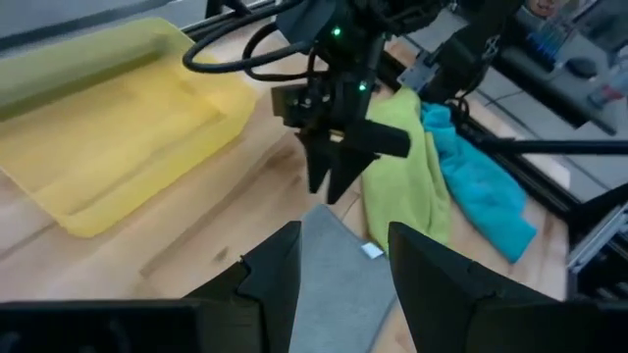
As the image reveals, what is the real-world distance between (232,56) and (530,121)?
2.606 m

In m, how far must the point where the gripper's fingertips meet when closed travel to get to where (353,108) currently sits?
0.244

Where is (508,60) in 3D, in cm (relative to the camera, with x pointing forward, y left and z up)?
(84.2, -51.3, 32.0)

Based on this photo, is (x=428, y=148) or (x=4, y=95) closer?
(x=4, y=95)

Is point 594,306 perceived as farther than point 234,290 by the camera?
No

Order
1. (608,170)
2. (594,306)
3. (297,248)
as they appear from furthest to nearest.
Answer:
(608,170) > (297,248) > (594,306)

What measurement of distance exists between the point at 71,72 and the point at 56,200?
0.529 feet

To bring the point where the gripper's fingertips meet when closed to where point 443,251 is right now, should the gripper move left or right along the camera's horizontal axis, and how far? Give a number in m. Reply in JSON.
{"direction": "right", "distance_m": 0.022}

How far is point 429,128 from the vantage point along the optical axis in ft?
1.861

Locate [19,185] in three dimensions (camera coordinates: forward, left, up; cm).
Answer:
(30.6, 28.9, -0.6)

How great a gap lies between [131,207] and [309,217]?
205 mm

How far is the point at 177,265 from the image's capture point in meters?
0.329

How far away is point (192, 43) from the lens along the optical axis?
0.427m

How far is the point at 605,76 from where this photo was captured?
981 mm

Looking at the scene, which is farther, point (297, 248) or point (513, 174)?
point (513, 174)

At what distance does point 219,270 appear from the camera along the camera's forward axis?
34.2 centimetres

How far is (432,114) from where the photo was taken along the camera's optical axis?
1.884ft

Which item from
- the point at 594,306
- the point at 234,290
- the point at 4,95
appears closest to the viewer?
the point at 594,306

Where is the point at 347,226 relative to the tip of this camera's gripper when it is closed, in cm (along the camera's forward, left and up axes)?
(32.2, -3.2, -4.4)

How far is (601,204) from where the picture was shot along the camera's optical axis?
57.2cm

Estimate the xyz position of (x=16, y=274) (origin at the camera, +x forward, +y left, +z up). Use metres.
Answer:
(0.278, 0.266, -0.083)

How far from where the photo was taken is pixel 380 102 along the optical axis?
598 millimetres

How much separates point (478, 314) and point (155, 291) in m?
0.325

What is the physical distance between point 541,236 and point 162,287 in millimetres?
613

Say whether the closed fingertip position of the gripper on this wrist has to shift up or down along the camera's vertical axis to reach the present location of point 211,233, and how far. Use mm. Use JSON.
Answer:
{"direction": "down", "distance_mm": 42}

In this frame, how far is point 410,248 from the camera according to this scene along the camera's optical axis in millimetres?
85

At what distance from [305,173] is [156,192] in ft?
0.632
